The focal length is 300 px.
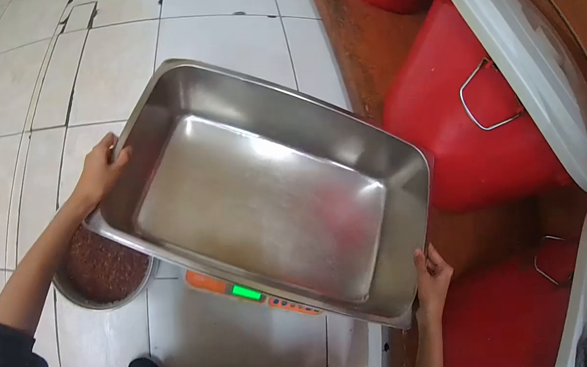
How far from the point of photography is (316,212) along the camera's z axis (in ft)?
2.001

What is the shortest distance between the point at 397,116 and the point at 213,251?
50.4 centimetres

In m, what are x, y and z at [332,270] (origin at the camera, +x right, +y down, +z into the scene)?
(0.082, 0.167, 0.568)

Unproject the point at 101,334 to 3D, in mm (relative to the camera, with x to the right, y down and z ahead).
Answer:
(-407, 342, 501)

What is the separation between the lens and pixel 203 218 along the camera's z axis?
1.771 feet

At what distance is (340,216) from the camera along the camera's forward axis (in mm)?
619

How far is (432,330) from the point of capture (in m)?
0.374

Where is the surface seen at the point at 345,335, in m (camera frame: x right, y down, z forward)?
(0.140, 0.350, 0.642)

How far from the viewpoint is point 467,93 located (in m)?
0.375

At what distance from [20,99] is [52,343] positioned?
72.4 centimetres

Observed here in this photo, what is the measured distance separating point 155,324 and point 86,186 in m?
0.385

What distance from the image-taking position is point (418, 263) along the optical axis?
1.493ft

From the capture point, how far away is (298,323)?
609 millimetres

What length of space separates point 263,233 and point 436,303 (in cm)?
33.9

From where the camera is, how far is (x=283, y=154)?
62.2 cm

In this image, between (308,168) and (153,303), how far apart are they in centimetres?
44.1

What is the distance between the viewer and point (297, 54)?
87.3 cm

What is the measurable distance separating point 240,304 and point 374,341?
13.95 inches
